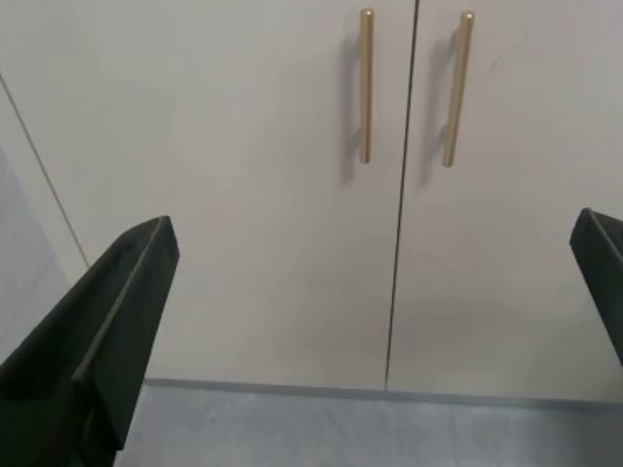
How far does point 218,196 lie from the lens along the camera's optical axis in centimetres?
59.7

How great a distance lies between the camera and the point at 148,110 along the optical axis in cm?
53.0

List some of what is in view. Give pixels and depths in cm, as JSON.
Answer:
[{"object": "cabinet doors", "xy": [557, 200], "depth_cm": 55.8}]

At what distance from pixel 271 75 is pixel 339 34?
73 millimetres

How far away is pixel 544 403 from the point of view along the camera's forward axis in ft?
2.978

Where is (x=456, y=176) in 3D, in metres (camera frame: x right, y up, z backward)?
(0.147, 0.058, -0.550)

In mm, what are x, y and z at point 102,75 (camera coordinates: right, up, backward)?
(-193, 146, -510)

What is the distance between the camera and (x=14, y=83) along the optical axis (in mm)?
526

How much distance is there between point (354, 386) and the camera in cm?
84.1

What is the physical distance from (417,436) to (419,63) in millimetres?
645

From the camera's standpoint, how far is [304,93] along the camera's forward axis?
1.647ft

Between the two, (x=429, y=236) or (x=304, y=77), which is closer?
(x=304, y=77)

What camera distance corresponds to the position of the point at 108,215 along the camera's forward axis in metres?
0.631

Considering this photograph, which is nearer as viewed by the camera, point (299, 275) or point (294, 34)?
point (294, 34)

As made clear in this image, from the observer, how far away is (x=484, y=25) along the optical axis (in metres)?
0.442

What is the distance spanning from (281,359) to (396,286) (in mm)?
236

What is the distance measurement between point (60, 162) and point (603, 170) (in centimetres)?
56.0

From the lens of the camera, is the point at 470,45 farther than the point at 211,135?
No
